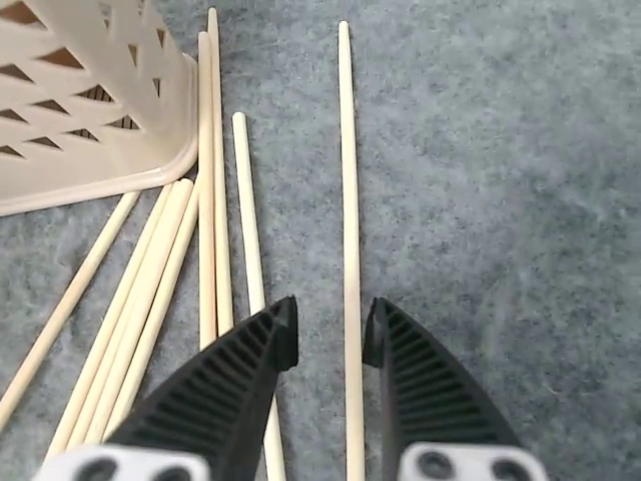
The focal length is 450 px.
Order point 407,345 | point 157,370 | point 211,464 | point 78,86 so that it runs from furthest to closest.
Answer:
point 157,370, point 78,86, point 407,345, point 211,464

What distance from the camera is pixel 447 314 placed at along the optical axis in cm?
16.0

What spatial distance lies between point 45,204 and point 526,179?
20.2 centimetres

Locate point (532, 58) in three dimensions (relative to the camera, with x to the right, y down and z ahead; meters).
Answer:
(0.084, -0.076, 0.189)

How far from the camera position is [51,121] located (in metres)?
0.158

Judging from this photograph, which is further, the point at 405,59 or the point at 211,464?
the point at 405,59

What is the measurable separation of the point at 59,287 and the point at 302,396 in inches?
4.49

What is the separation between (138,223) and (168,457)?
5.56 inches

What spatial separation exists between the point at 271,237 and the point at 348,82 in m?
0.078

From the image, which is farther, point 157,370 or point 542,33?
point 542,33

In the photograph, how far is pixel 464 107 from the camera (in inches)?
7.36

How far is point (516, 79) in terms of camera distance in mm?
187

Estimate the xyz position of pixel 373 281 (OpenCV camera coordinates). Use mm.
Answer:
(16, 15, 169)

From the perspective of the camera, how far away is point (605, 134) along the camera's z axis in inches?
6.75

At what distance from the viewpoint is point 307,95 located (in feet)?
0.667

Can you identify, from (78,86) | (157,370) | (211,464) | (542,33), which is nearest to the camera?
(211,464)

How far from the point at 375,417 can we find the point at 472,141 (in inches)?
4.38

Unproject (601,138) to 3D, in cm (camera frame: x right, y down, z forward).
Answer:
(10.2, -3.9, 17.1)

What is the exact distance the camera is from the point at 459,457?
2.91 inches

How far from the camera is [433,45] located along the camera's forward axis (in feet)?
0.659

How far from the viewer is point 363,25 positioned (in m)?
0.212

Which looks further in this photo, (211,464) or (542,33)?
(542,33)
